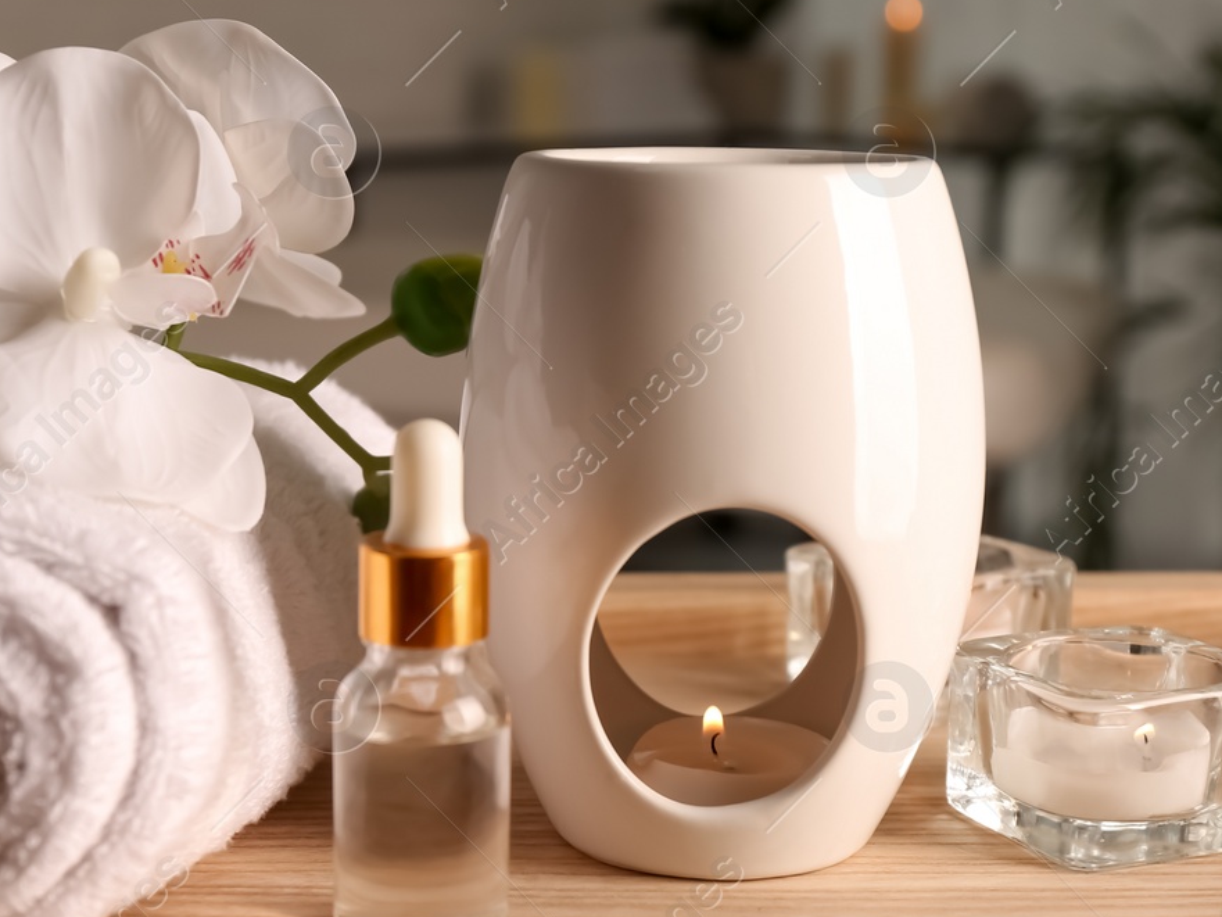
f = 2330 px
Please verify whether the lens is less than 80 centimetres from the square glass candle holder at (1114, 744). yes
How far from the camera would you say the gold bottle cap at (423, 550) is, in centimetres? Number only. 36.8
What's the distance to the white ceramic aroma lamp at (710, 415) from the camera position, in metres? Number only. 0.396
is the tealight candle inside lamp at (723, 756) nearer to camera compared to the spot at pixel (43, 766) no
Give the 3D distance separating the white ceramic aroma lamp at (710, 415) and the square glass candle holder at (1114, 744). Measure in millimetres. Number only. 101
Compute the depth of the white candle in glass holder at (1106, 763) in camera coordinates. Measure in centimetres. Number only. 42.9
